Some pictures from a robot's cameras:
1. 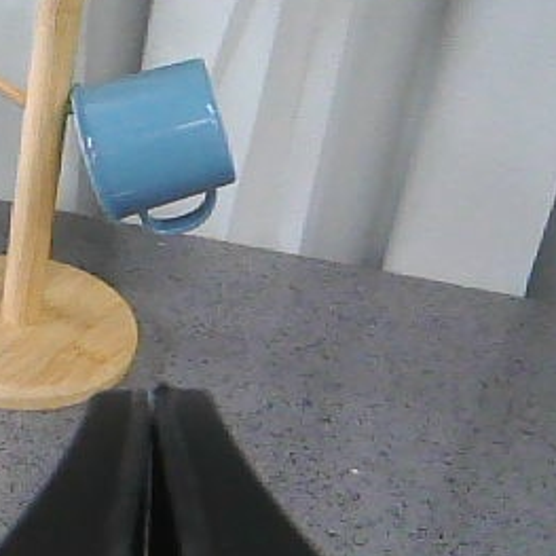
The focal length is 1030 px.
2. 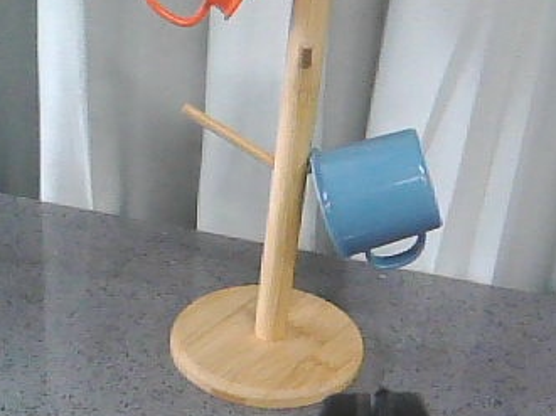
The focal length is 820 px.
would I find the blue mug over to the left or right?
right

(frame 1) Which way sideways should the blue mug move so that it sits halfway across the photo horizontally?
right

